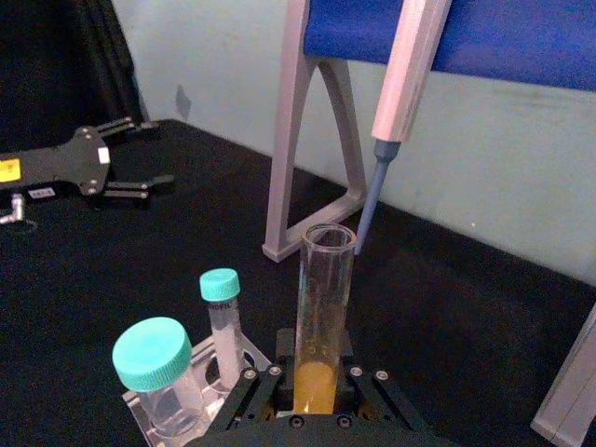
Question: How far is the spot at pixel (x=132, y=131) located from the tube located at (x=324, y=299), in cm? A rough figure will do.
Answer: 33 cm

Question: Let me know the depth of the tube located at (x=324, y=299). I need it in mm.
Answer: 117 mm

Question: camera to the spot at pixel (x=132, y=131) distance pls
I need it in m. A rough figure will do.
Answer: 0.37 m

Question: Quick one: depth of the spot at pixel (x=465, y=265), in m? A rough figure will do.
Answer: 0.38 m

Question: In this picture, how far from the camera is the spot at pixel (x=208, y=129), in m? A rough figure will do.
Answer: 0.75 m

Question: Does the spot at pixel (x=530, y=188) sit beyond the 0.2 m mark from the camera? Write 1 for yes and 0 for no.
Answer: 1

